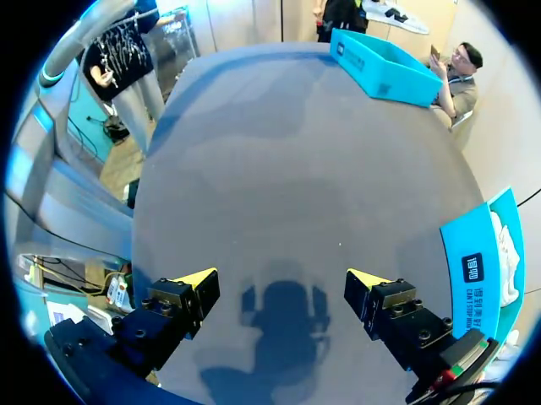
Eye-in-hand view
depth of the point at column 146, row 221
Roughly 0.284 m.
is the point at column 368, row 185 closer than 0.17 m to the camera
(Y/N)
N
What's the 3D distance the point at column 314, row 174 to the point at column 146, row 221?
Close to 0.347 m.
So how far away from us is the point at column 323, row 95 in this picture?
I'd say 0.406 m.
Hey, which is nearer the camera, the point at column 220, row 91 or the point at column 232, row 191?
It looks like the point at column 232, row 191 is nearer.
